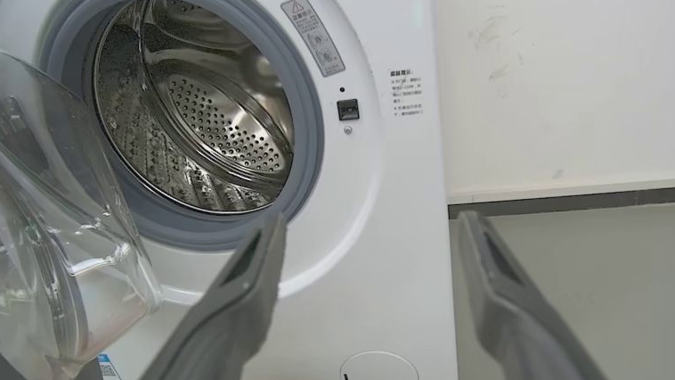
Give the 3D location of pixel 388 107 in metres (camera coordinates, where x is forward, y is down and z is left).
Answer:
(0.461, -0.086, -0.053)

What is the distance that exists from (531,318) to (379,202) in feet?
1.413

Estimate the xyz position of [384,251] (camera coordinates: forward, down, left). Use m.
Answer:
(0.540, 0.075, -0.057)

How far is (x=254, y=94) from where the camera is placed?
0.903 meters

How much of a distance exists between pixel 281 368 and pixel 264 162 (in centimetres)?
44.4

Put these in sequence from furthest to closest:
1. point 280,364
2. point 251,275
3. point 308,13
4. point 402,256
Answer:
point 280,364 → point 402,256 → point 308,13 → point 251,275

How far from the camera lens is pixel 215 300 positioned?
90 mm

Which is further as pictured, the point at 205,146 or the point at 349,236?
the point at 205,146

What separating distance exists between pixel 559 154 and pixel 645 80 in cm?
23.9

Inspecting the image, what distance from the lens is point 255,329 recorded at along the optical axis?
9.4 centimetres

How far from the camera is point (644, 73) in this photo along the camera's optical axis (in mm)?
944

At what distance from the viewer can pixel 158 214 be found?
0.626m

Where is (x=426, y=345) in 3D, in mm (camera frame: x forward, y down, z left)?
(599, 214, -122)

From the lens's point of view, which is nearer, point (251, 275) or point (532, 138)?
point (251, 275)

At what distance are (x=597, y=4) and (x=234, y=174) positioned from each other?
84.3 cm

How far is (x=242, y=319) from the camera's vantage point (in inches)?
3.55

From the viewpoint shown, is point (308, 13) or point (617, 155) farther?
point (617, 155)

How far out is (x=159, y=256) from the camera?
2.042 feet

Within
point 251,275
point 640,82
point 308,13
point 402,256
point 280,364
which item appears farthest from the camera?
point 640,82

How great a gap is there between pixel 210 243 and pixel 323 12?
1.086ft

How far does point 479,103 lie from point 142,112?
0.725 m

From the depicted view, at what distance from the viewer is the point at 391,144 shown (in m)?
0.477

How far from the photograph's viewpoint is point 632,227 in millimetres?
996
